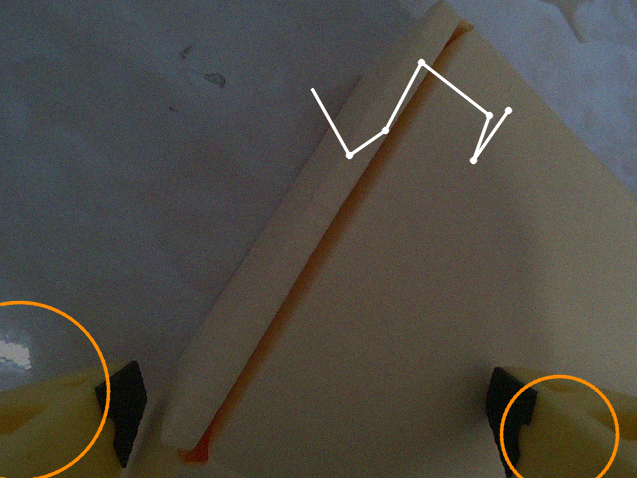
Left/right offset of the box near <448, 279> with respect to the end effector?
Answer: Right by 1.2 in.
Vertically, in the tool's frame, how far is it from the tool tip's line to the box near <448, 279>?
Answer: Up by 1.0 in.
